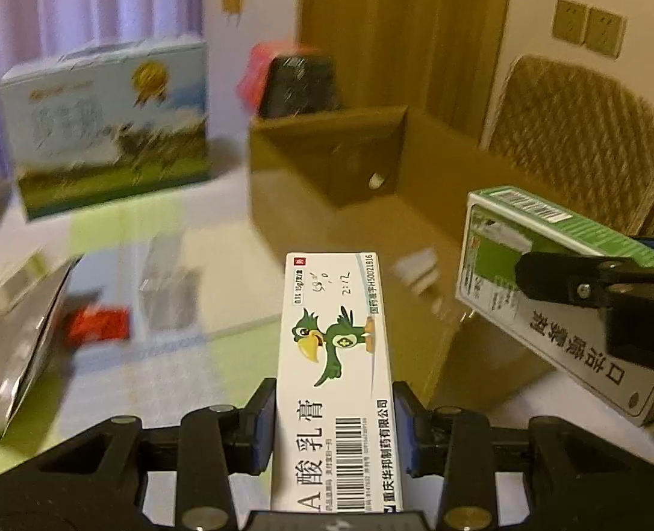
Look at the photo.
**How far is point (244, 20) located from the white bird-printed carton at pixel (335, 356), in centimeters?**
99.9 cm.

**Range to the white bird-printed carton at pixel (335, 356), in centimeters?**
14.8 cm.

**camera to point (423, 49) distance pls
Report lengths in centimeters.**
82.5 cm.

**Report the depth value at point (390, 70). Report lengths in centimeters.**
82.3 cm.

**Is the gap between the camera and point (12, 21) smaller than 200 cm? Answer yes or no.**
Yes.

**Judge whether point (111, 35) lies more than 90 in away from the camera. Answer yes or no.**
No.

